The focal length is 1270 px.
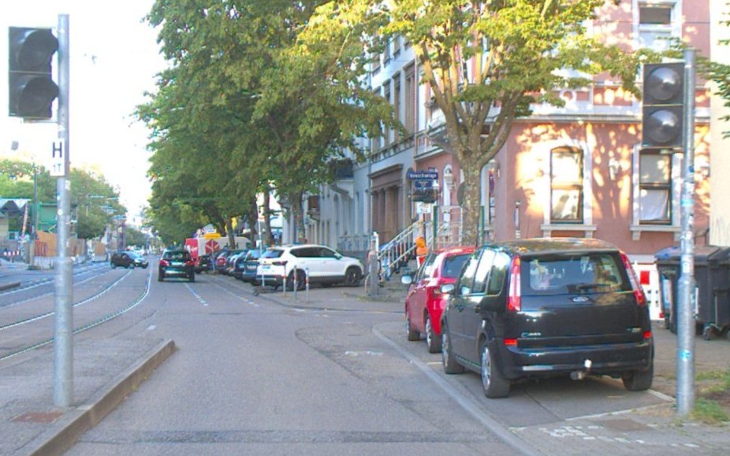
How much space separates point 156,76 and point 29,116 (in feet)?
166

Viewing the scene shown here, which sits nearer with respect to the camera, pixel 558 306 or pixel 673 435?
pixel 673 435

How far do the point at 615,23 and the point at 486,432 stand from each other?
1028 inches

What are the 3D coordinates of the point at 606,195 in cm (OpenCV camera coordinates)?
(667, -84, 3530)

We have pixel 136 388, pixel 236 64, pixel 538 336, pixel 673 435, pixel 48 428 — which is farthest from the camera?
pixel 236 64

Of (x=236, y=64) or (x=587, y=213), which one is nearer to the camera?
(x=587, y=213)

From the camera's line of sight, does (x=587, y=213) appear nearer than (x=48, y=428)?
No

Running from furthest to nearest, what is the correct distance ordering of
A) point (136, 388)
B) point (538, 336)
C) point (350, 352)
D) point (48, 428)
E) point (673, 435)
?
point (350, 352), point (136, 388), point (538, 336), point (673, 435), point (48, 428)

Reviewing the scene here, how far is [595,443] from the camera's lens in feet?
33.1

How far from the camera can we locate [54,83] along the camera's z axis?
10.9m

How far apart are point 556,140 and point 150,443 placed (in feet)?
86.5

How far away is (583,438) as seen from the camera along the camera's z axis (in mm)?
10410

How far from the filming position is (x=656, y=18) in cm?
3614

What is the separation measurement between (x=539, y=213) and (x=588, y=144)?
2280mm

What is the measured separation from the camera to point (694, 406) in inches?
456

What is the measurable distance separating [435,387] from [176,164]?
62.9 meters

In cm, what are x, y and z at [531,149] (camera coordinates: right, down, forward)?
(459, -207, 3505)

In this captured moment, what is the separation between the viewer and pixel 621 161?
35316 millimetres

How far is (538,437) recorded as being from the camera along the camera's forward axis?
1049 centimetres

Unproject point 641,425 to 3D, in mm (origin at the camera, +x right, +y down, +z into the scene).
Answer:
(2392, 1634, 11023)

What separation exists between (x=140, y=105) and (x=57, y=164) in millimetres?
52817

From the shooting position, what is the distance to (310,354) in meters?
18.9

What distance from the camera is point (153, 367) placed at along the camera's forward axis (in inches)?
617
